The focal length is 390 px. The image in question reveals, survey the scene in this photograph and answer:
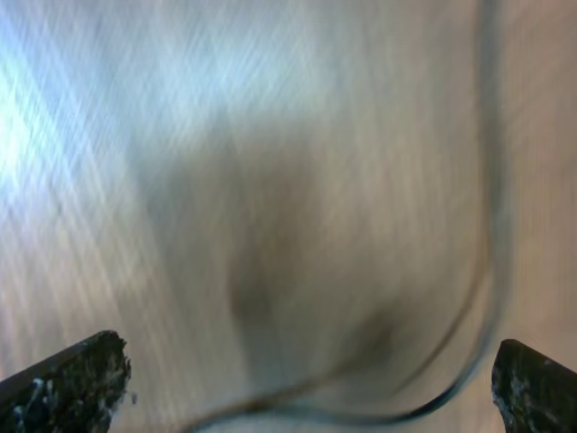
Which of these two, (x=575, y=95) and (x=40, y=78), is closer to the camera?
(x=40, y=78)

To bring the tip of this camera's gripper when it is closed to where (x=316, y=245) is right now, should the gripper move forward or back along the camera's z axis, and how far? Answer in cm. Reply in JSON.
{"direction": "forward", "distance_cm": 5.0}

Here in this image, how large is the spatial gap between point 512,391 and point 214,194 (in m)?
0.10

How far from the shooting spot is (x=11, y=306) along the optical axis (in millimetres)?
136

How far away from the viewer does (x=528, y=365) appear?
0.08 metres

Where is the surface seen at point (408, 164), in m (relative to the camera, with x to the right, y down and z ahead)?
(0.045, -0.019, 0.143)

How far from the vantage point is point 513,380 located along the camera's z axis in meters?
0.08

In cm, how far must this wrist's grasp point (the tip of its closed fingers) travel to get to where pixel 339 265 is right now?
5.7

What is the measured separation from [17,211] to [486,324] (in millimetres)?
181

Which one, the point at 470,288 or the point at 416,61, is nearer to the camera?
the point at 416,61

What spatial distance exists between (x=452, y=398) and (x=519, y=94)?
0.430 feet

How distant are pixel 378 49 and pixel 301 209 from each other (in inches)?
2.43

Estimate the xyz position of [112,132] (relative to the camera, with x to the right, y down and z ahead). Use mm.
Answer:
(-56, -27, 128)

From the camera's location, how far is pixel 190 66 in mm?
127

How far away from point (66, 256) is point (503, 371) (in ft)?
0.44

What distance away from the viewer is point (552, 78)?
143 millimetres

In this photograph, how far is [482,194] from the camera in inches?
5.87

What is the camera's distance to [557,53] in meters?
0.14

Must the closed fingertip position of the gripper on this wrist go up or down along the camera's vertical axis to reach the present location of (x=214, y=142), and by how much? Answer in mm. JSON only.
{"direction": "up", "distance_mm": 59}

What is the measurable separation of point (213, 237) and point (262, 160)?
0.105 feet

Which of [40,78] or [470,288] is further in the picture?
[470,288]

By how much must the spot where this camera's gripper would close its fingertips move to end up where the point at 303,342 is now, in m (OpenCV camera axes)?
(0.001, 0.015, 0.058)

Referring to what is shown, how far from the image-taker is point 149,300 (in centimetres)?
14.2

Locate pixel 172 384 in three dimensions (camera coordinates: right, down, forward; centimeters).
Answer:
(-4.4, 6.3, 15.0)

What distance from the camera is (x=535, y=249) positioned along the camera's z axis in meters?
0.16
